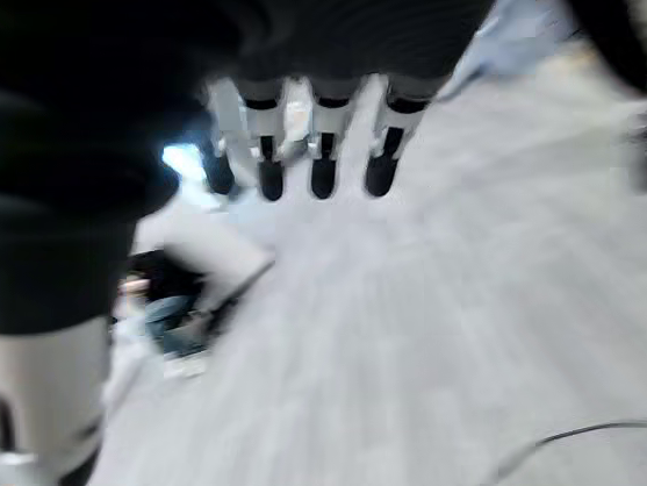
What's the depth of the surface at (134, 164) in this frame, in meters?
0.060
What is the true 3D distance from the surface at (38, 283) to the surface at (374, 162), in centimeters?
12.5
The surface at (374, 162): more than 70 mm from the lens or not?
yep
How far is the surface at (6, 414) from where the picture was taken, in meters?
0.077
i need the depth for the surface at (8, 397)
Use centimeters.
7.5
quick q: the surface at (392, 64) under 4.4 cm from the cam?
nope
